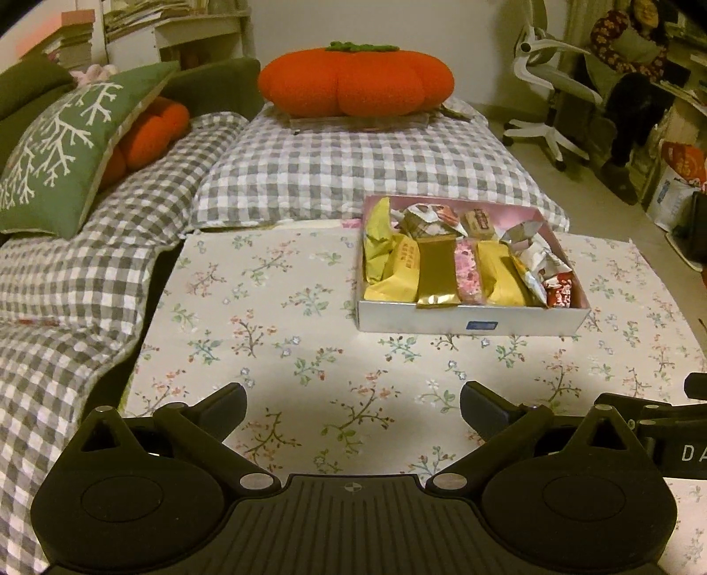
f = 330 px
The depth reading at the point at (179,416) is 8.3 cm.
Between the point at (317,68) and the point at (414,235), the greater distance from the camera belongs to the point at (317,68).
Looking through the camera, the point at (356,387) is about 29.8 cm away.
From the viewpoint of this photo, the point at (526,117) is 180.8 cm away.
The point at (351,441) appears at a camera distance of 26.4 cm.
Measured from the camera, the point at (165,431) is 7.6 cm away.
